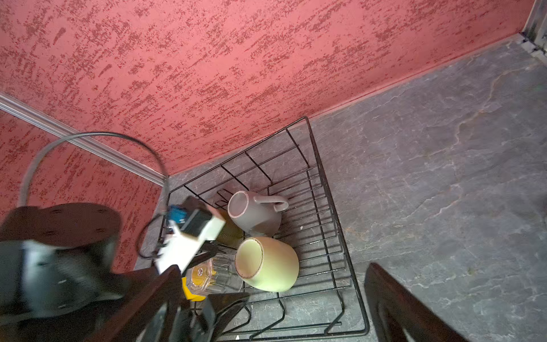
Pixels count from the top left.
Along its longest axis, the cream mug @ (x=269, y=263) measures 5 in.
The range from the camera to the cream mug @ (x=269, y=263) is 12 in.
